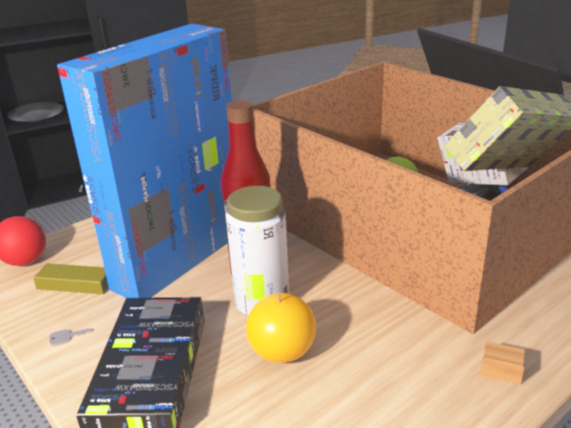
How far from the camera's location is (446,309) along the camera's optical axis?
719mm

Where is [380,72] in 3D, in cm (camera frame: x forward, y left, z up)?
(103.9, -16.0, 23.8)

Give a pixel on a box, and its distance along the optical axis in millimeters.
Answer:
[153,152], 723 millimeters

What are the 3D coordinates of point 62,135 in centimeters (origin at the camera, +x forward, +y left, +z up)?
(242.9, 85.4, 30.1)

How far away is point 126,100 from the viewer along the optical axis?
0.670 metres

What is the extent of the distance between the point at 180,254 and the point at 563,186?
1.587 ft

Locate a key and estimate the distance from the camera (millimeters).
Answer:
[65, 336], 728 millimeters

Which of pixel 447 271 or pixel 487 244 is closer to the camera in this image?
pixel 487 244

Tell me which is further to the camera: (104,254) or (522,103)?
(104,254)

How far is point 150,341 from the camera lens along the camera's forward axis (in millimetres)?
660

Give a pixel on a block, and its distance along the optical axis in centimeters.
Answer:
(71, 278), 79.6 centimeters

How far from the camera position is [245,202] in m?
0.685

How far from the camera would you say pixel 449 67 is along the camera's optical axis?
1.169m

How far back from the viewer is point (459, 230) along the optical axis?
0.660 meters

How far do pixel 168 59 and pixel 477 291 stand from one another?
1.411 ft

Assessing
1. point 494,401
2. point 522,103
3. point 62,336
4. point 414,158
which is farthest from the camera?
point 414,158

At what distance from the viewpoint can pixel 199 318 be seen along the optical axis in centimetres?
71.0

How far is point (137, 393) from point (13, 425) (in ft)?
3.266

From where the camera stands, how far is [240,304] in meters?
0.742

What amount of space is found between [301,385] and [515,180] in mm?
490
